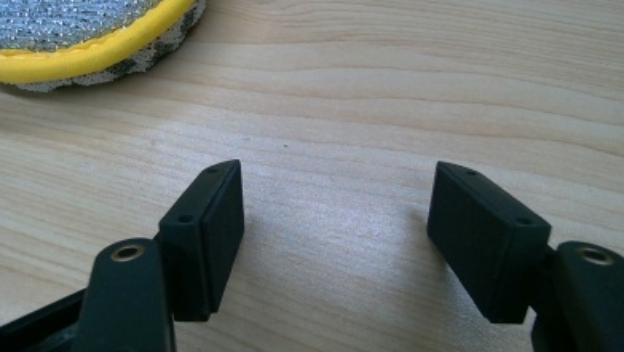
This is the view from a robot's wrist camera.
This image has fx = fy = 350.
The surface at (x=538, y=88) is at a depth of 143 millimeters.
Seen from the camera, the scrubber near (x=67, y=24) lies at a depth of 114 millimeters.
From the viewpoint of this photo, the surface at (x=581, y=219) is 117 millimeters away.
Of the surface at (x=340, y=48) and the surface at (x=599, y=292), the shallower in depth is the surface at (x=599, y=292).
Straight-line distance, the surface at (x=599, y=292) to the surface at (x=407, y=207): 64 millimeters.
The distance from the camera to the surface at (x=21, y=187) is 117 millimeters.
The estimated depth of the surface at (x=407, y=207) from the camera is 117 millimeters.
